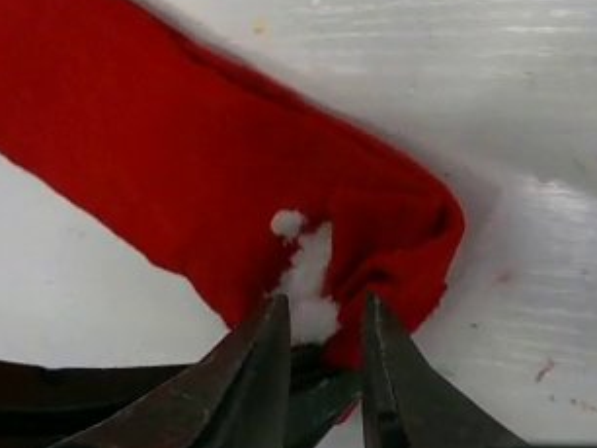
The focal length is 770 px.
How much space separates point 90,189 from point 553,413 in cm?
16.7

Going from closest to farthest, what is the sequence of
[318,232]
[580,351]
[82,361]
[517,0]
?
[517,0]
[580,351]
[318,232]
[82,361]

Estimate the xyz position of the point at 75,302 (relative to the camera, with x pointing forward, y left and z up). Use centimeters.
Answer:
(30.6, 8.7, -3.1)

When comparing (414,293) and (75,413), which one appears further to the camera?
(414,293)

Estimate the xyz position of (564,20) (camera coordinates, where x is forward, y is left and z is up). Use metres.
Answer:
(0.162, -0.058, 0.044)

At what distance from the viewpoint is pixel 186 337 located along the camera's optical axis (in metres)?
0.275

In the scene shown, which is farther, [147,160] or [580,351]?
[147,160]

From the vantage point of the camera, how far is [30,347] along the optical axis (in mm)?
338

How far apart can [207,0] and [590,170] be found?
0.114 m

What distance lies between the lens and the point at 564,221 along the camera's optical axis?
0.586ft

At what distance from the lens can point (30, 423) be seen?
166mm

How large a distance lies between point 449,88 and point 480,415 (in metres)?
0.111

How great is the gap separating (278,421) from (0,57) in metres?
0.186

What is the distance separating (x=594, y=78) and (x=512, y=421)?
3.84 inches

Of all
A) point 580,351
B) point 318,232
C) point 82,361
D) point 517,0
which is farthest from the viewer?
point 82,361

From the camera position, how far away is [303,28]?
20.1 cm

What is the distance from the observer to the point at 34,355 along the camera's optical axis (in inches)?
13.34

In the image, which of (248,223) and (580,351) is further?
(248,223)

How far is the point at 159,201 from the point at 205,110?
40 millimetres

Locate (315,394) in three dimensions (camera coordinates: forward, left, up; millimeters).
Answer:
(201, -5, -45)

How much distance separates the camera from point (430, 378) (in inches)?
3.97

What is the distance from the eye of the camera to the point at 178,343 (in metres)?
0.279

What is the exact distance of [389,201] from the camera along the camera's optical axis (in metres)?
0.191
